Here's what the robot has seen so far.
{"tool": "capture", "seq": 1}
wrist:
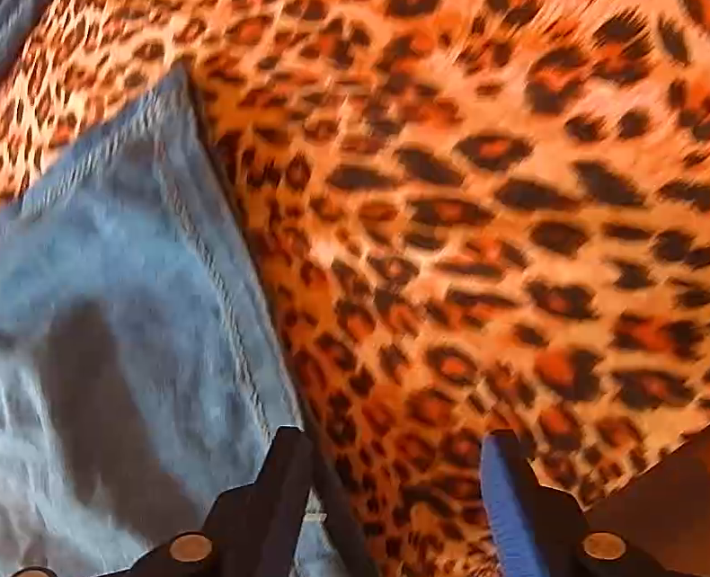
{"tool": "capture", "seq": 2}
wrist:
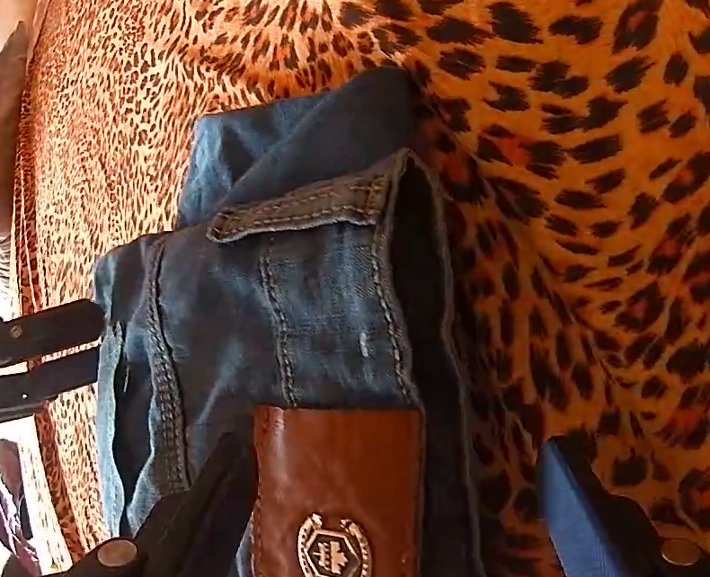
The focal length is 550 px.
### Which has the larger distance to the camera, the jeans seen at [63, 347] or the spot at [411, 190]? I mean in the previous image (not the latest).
jeans seen at [63, 347]

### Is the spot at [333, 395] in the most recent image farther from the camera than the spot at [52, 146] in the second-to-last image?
no

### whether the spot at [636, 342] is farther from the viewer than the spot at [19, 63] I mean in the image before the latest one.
no

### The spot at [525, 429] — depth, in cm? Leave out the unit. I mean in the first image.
14

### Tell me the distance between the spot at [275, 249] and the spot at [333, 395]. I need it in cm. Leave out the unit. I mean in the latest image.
4

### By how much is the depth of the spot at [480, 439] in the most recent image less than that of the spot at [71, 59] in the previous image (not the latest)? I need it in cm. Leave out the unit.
12

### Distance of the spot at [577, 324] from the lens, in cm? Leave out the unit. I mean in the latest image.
11

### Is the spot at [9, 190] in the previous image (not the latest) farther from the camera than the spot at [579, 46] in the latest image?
yes

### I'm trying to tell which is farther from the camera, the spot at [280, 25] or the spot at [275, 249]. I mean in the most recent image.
spot at [280, 25]

